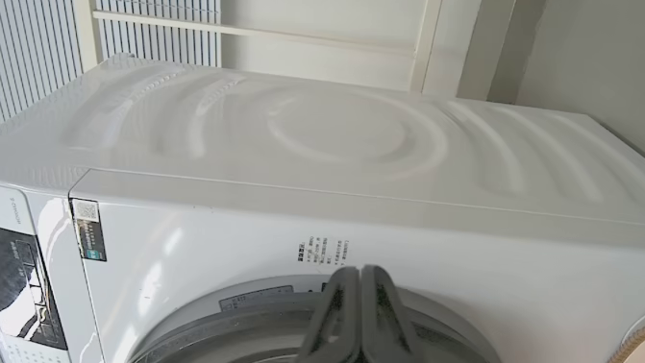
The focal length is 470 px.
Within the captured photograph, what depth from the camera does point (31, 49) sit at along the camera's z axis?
51.99 inches

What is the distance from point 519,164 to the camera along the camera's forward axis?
23.43 inches

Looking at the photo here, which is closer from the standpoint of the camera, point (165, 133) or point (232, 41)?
point (165, 133)

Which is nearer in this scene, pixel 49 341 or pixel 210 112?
pixel 49 341

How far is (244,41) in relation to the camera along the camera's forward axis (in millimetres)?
1353

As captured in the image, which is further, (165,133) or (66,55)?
(66,55)

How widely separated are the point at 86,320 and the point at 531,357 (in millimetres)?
488

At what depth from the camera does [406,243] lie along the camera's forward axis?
44.0 centimetres

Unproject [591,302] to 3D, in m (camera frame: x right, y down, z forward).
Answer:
(0.279, 0.123, 0.466)

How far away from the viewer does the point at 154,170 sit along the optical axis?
19.44 inches

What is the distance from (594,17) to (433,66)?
524 millimetres

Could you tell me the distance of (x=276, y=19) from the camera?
4.386ft

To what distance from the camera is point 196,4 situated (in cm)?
130.6

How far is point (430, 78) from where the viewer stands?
1.383 meters

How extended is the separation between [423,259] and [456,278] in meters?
0.041

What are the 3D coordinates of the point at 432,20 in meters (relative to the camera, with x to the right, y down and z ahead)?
(0.281, -0.408, 1.256)

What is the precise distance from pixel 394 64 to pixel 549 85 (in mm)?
463
